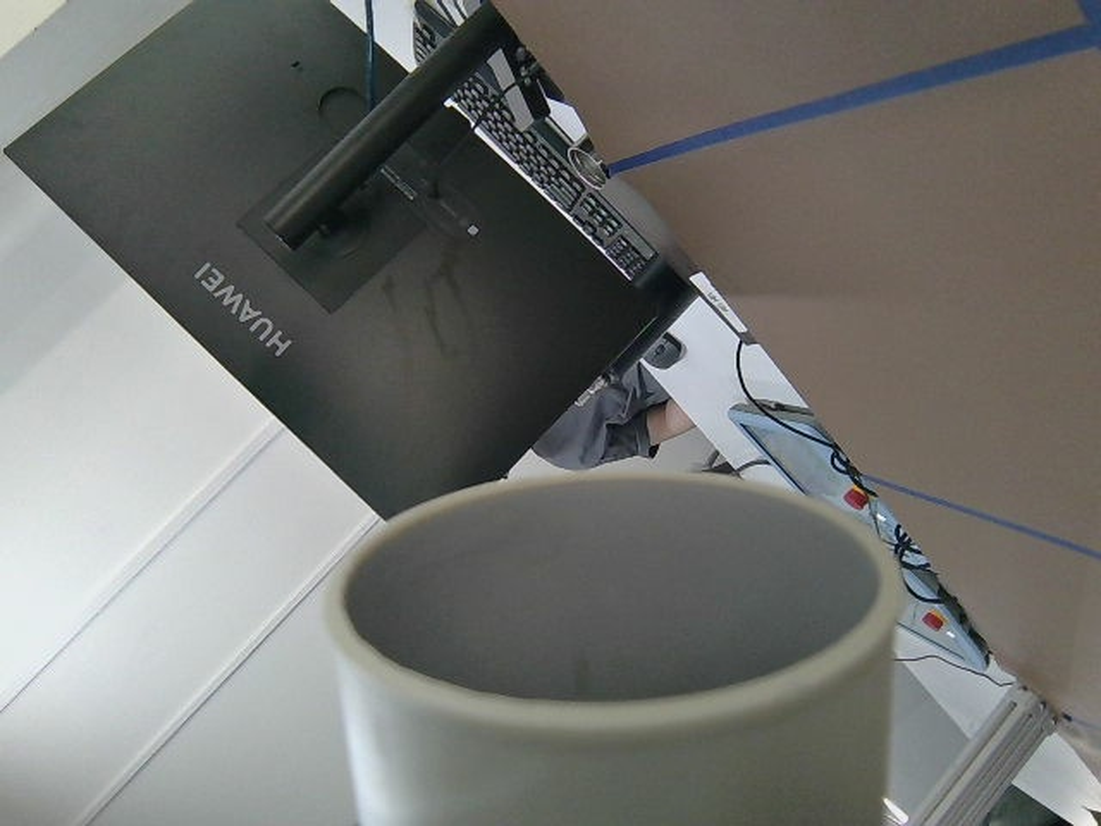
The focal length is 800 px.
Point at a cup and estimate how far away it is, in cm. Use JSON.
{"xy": [590, 649], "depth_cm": 15.6}
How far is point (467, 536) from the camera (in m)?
0.149
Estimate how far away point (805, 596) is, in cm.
13.5
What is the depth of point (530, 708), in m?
0.086
